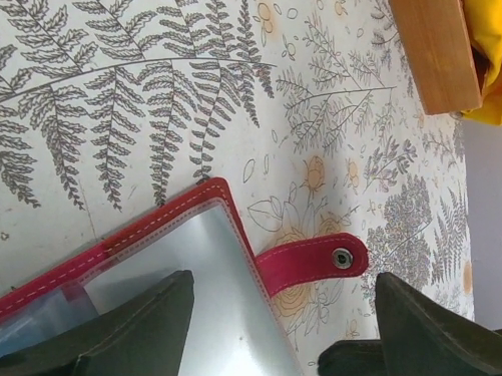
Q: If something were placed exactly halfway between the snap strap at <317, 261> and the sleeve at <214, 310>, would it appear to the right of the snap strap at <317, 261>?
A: No
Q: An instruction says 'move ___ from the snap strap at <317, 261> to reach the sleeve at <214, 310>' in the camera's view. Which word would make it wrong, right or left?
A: Right
